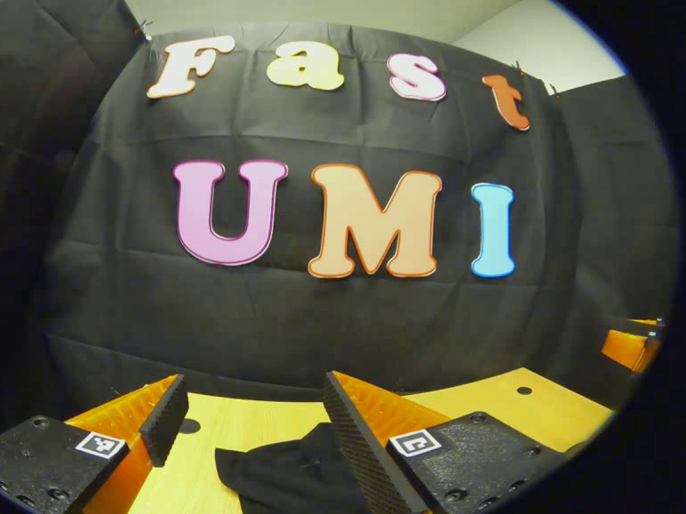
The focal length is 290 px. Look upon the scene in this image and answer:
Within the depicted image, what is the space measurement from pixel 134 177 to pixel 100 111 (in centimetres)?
33.9

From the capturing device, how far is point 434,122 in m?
0.686

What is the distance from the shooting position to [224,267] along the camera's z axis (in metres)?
0.606

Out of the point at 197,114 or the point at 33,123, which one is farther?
the point at 197,114

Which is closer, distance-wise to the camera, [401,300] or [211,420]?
[211,420]

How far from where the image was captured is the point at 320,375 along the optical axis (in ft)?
2.175

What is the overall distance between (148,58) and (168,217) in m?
0.760

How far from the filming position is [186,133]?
0.607 metres

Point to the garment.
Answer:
(292, 484)

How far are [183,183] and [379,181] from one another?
0.493 meters

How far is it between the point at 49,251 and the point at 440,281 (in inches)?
42.01

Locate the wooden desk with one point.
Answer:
(541, 408)

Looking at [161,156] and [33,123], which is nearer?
[33,123]

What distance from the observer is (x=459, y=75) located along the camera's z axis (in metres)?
0.708

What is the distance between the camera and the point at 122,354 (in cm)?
54.3

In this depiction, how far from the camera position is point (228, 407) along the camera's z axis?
1.508 ft

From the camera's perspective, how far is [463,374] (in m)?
0.746

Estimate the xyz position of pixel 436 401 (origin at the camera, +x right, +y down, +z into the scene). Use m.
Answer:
(0.254, 0.383, 0.568)

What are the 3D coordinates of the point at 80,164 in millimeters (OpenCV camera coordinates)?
(-739, -313, 505)
